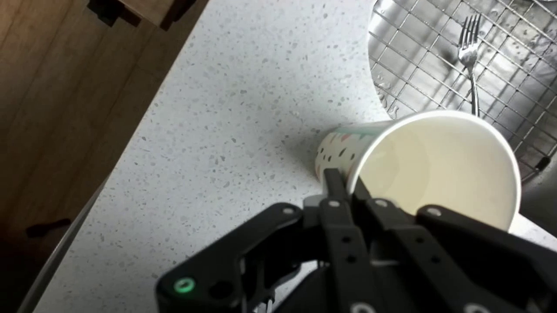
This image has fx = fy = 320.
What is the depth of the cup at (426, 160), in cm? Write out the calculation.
True span ≈ 12.0 cm
Endpoints: (321, 142), (519, 177)
Span in the image = √((519 - 321)² + (177 - 142)²) = 201 px
Depth = focal length × true span / span in the image = 320 × 12.0 / 201 = 19.1 cm
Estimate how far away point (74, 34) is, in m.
1.110
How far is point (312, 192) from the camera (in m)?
0.262
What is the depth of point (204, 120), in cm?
25.0
